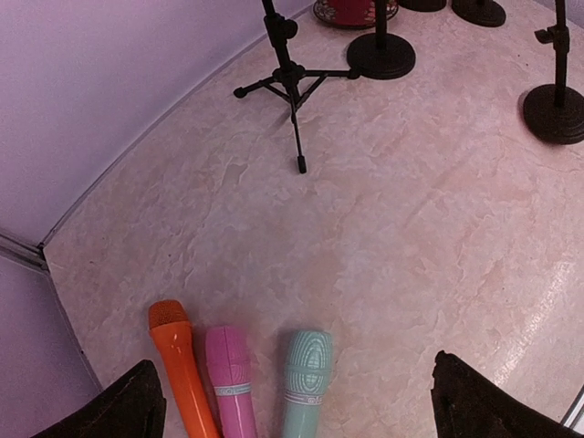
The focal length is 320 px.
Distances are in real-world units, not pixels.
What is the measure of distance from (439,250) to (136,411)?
0.325 meters

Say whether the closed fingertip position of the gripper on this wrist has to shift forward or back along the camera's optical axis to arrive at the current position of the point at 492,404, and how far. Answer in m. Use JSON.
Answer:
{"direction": "back", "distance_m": 0.035}

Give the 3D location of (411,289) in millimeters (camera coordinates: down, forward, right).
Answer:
(73, 317, 124)

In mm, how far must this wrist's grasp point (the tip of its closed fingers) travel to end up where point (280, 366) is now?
242

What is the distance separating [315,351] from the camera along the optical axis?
27.6 cm

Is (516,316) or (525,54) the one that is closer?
(516,316)

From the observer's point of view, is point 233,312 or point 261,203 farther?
point 261,203

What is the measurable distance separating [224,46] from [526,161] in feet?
1.701

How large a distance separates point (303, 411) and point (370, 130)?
338 millimetres

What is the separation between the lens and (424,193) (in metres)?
0.355

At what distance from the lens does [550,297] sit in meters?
0.274

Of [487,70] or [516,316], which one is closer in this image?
[516,316]

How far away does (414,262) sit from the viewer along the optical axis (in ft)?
1.076

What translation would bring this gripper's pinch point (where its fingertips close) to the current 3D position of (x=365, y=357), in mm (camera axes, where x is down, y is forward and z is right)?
(88, 206, 72)

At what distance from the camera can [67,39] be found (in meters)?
0.317

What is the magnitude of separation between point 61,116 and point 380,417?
572 mm

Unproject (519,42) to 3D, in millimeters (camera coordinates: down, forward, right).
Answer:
(-326, 428, 418)

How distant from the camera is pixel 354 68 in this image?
1.447 feet

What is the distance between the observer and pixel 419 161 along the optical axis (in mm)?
374

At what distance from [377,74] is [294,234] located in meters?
0.271

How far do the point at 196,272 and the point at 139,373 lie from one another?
30.0 centimetres

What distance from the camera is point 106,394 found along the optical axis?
6.8 centimetres

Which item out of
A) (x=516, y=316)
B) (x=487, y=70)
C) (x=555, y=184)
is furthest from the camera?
(x=487, y=70)

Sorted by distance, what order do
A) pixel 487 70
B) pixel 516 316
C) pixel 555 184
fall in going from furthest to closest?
pixel 487 70 → pixel 555 184 → pixel 516 316

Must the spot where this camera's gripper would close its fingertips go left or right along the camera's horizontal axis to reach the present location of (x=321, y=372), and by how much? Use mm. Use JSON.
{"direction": "right", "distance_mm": 25}

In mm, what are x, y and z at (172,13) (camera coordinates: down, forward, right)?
(-319, 405, -187)

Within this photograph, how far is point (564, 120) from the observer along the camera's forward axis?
326mm
